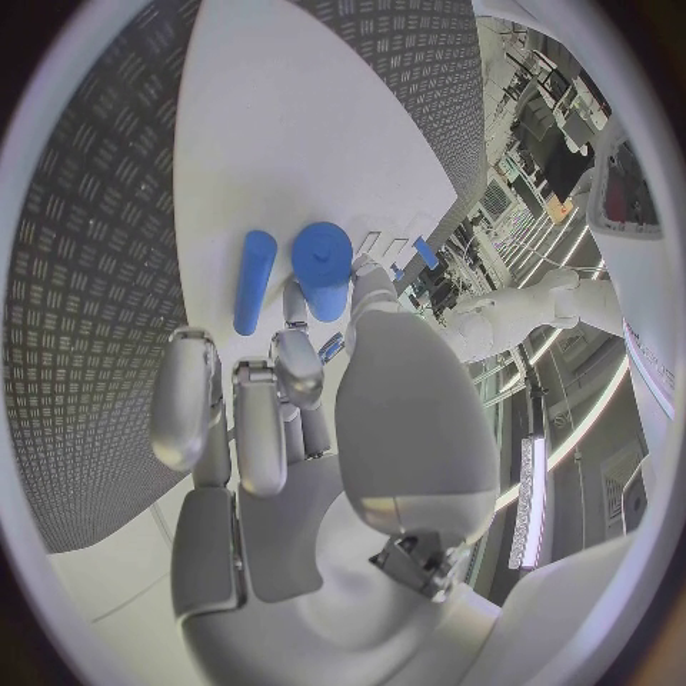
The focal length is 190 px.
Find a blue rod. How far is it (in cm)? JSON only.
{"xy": [255, 280], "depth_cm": 8.5}
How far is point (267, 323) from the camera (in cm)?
14.9
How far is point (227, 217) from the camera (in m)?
0.064
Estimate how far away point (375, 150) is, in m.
0.087
